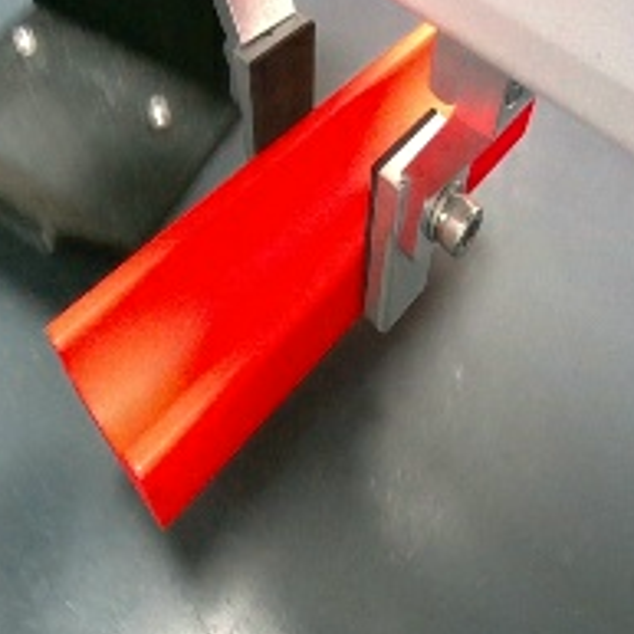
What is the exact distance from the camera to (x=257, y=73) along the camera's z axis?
143mm

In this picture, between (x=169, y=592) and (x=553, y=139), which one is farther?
(x=553, y=139)

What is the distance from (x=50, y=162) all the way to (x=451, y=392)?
6.59 inches

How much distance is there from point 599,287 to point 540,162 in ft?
0.174

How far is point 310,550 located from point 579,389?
0.101m

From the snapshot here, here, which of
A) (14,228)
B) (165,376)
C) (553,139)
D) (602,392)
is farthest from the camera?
(553,139)

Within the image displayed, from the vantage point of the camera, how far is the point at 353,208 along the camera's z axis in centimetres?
14.7

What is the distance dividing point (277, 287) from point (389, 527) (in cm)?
6.3

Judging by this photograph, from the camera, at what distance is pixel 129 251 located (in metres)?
0.183

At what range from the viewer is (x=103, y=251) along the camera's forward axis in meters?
0.178

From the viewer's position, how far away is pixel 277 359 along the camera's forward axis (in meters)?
0.133

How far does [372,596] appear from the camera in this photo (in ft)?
0.464

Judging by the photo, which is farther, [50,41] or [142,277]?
[50,41]

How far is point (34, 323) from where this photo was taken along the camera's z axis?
17.7 centimetres

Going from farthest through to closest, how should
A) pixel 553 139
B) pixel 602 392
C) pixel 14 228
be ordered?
pixel 553 139 → pixel 602 392 → pixel 14 228

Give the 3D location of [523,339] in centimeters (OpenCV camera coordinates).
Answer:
(7.4, 0.6, 18.3)

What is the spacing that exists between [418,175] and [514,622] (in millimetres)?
95

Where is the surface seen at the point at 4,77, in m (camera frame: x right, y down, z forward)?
(-0.138, -0.080, 0.225)

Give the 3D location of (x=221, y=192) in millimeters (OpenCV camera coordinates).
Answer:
(-26, -25, 138)

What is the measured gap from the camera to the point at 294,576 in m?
0.143

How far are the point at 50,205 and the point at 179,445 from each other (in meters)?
0.104

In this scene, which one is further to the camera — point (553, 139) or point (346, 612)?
point (553, 139)

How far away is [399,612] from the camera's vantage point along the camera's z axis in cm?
14.0
